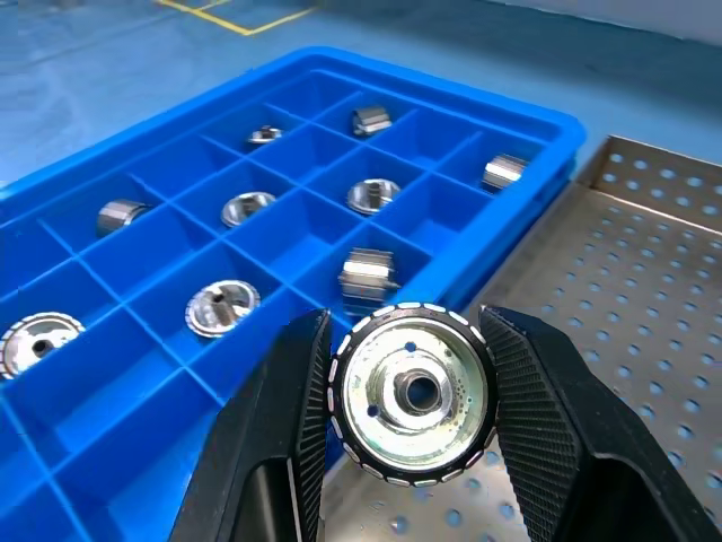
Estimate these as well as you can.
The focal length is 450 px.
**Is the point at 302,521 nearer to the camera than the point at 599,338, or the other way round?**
the point at 302,521

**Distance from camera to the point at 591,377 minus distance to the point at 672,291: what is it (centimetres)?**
about -19.4 cm

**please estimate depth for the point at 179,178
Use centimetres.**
about 30.5 cm

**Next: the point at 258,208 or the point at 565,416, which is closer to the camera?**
the point at 565,416

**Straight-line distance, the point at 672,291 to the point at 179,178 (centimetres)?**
about 32.0 cm

